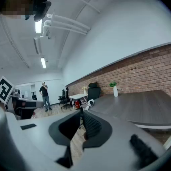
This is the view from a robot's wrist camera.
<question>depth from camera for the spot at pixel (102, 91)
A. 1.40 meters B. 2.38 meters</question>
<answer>A</answer>
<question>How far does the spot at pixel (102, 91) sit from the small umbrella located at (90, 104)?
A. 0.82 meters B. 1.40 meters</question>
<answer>A</answer>
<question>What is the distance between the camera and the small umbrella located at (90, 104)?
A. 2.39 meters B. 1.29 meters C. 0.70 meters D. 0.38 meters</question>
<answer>C</answer>
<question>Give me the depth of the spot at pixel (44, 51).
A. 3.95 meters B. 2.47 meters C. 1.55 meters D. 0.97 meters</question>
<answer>C</answer>
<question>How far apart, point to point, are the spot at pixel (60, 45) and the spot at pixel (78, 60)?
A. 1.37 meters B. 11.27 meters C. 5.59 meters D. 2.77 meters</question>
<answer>A</answer>
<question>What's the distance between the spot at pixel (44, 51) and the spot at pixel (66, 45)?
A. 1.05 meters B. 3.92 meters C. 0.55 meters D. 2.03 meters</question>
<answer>A</answer>
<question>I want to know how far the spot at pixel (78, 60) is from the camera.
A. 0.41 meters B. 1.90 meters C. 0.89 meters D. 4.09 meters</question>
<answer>B</answer>
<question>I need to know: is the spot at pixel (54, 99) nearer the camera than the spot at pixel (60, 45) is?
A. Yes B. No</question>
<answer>B</answer>
